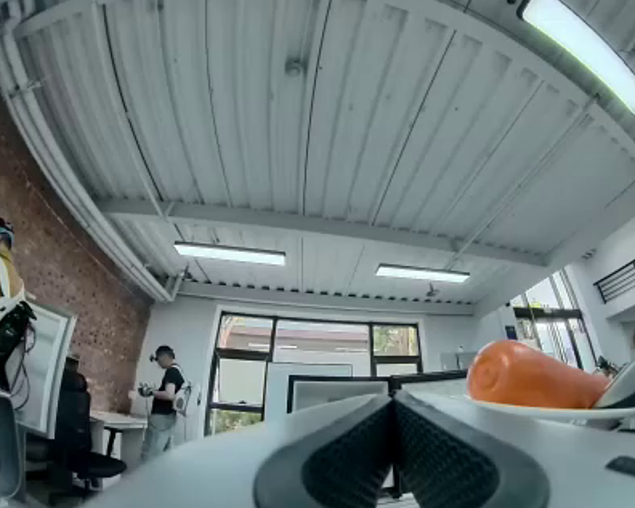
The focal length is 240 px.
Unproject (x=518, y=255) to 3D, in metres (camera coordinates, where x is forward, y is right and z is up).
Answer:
(2.467, 2.599, 0.032)

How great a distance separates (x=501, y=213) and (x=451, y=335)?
276.4 centimetres

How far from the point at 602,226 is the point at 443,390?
3.064 metres

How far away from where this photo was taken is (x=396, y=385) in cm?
81.8

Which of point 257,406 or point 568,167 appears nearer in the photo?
point 568,167

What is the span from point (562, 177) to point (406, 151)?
5.248 feet

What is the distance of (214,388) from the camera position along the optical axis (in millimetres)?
3656

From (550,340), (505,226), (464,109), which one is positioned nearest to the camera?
(464,109)

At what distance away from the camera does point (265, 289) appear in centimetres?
408.8

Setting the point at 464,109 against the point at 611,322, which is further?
the point at 611,322

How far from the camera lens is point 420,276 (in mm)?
2574

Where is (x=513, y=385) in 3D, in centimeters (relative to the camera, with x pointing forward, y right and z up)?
(7.0, 7.9, -5.6)

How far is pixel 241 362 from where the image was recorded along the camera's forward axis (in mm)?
3881

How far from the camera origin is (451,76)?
1.248 metres

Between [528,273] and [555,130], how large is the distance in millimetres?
2360

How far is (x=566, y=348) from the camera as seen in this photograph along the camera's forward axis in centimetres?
382.9

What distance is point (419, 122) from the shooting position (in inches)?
61.90

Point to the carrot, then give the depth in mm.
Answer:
(536, 378), 67 mm
